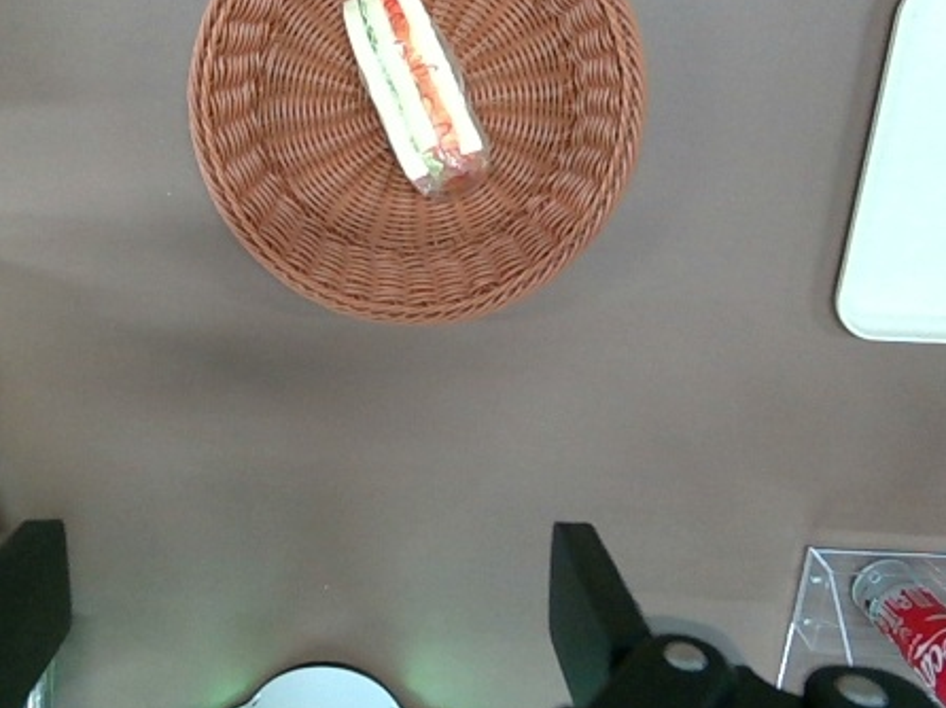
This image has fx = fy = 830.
Input: Robot, how far up or down in your own frame do you need to shift to line up with the round reddish-brown basket at (276, 177)?
A) down by 4.8 cm
B) up by 4.8 cm
Output: B
Input: The sandwich at (414, 81) is on the left or the right of the end effector?
A) right
B) left
Output: A
Input: How much approach distance remains between the fingertips and the round reddish-brown basket at (276, 177)?
A) 25.0 cm
B) 43.6 cm
C) 8.2 cm
D) 14.4 cm
Output: B
Input: wrist camera vertical offset from the gripper axis to the sandwich at (414, 81)
A) up by 10.9 cm
B) down by 10.9 cm
Output: A
Input: In which direction and by how much should the end effector translate sideways to align with the round reddish-brown basket at (276, 177)?
A) right by 5.7 cm
B) left by 5.7 cm
Output: B
Input: Depth estimate for the sandwich at (414, 81), please.
A) 32.0 cm
B) 47.9 cm
Output: B
